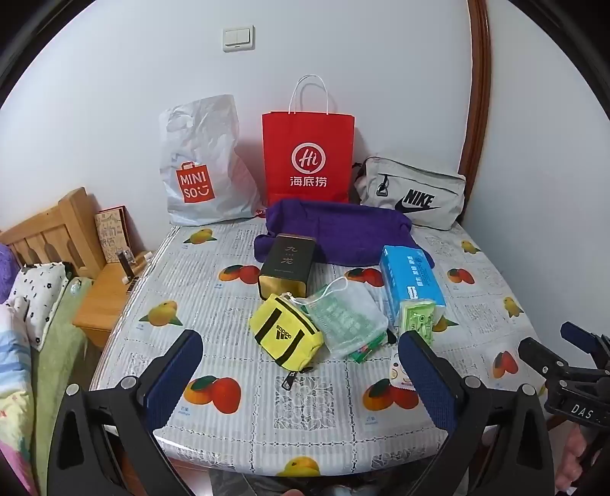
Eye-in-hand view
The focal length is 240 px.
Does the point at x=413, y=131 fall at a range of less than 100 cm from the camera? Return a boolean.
True

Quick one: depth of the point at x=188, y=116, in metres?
Approx. 0.376 m

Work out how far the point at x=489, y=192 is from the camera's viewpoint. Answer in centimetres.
Approx. 59.8 cm

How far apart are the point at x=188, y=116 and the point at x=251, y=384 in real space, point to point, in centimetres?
Approx. 51.0 cm

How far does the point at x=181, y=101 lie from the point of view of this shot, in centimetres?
Approx. 50.3 cm

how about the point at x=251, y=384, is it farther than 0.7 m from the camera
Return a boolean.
False

